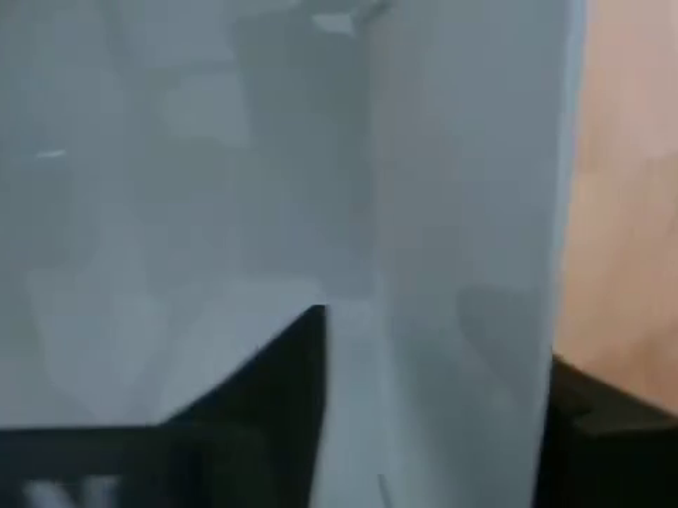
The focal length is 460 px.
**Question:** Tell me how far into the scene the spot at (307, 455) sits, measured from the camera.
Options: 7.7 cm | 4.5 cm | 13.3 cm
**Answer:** 7.7 cm

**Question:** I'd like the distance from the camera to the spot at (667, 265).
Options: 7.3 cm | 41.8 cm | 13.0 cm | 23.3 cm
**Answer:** 13.0 cm

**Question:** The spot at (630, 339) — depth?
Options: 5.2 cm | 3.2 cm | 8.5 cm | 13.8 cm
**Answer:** 13.8 cm

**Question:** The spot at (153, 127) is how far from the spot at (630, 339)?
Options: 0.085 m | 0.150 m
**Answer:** 0.150 m

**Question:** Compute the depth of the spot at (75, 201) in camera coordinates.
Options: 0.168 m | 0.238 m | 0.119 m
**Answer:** 0.119 m

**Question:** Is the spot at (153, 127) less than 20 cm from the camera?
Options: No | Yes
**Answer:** Yes

